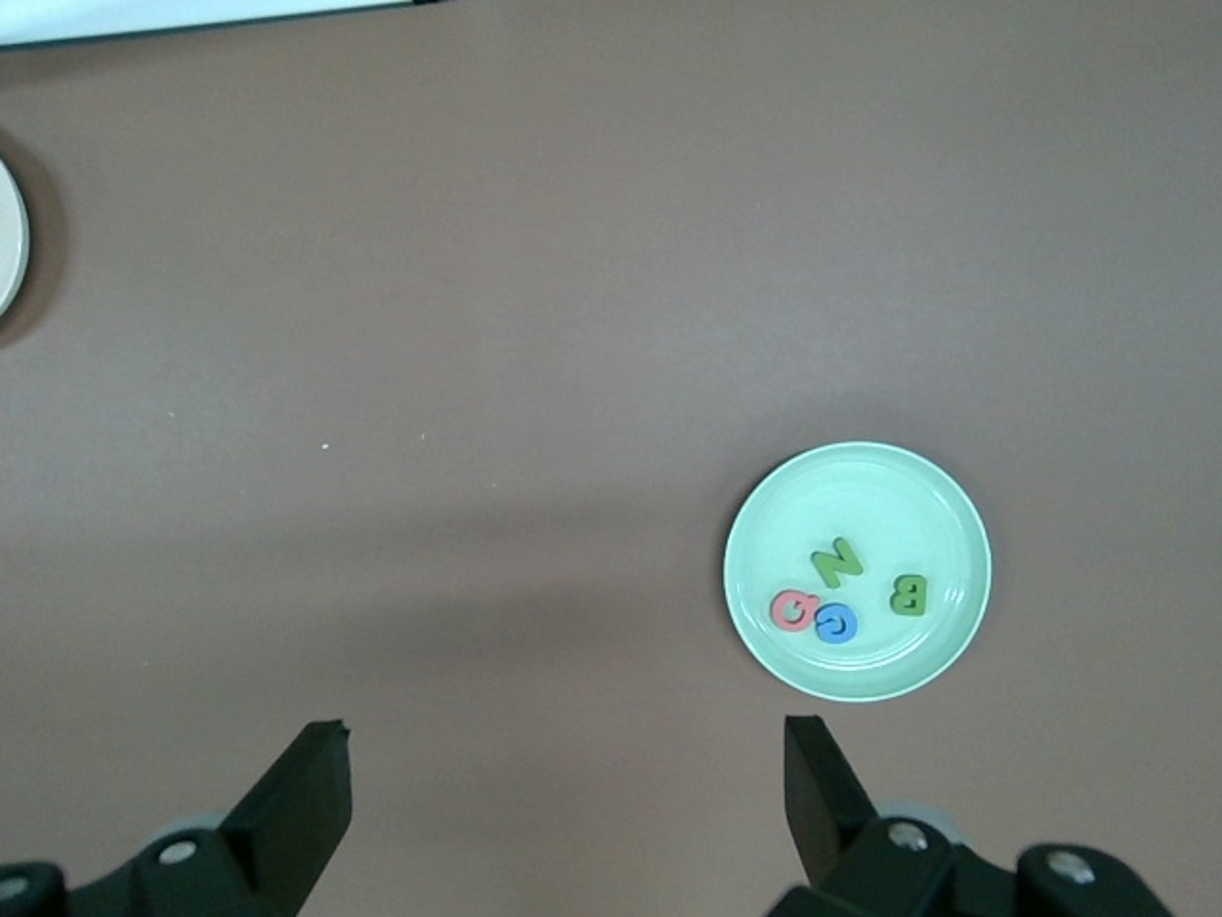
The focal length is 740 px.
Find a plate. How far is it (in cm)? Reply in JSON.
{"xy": [860, 558], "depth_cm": 57.2}
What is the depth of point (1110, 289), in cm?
55.1
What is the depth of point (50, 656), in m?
0.628
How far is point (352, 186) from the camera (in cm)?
58.7
